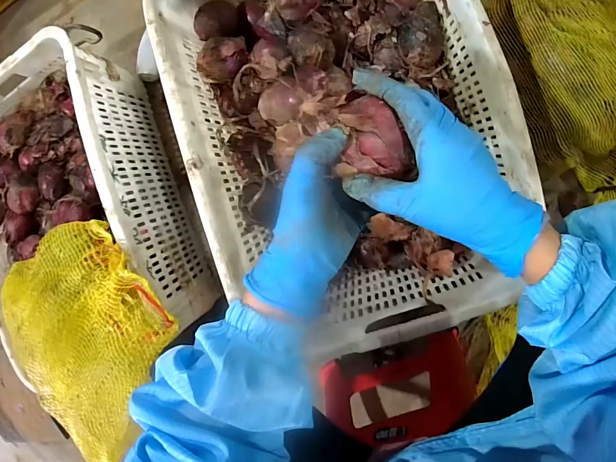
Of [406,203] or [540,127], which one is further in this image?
[540,127]

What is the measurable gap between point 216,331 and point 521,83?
0.583 meters

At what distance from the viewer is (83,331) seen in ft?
1.629

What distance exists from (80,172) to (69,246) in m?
0.145

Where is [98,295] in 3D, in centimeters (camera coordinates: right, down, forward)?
(-28.7, 9.4, 48.4)

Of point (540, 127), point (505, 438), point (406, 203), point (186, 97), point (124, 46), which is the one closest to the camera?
point (406, 203)

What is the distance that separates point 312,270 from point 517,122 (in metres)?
0.323

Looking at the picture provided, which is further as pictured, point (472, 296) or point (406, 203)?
point (472, 296)

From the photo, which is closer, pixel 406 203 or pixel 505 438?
pixel 406 203

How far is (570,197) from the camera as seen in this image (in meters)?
0.690

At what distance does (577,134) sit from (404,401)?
64.4cm

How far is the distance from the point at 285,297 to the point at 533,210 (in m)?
0.196

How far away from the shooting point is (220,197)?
20.28 inches

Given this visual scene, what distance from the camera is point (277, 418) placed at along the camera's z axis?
28.4cm

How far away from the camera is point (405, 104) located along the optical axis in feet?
0.865

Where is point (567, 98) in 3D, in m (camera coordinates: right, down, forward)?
(0.386, -0.186, 0.468)

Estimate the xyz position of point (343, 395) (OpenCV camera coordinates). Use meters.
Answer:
(0.067, 0.308, 0.693)

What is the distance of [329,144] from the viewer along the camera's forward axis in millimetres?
259

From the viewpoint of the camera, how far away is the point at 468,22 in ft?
1.393

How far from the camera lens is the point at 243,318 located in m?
0.300

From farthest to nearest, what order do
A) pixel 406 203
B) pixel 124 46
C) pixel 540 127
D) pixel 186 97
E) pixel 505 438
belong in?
pixel 124 46, pixel 540 127, pixel 186 97, pixel 505 438, pixel 406 203

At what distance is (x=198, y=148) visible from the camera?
0.495 meters

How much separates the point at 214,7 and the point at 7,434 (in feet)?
4.700
